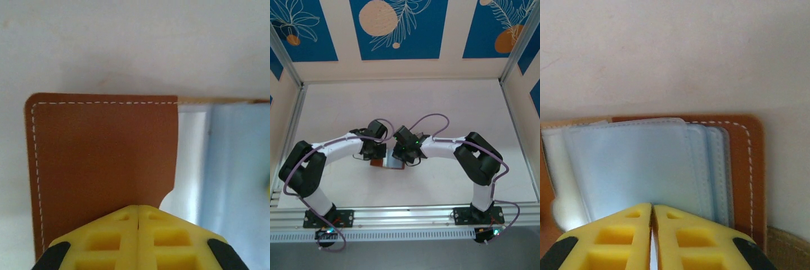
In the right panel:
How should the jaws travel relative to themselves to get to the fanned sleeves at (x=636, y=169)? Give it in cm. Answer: 0.8 centimeters left; 2.0 centimeters up; 0.4 centimeters forward
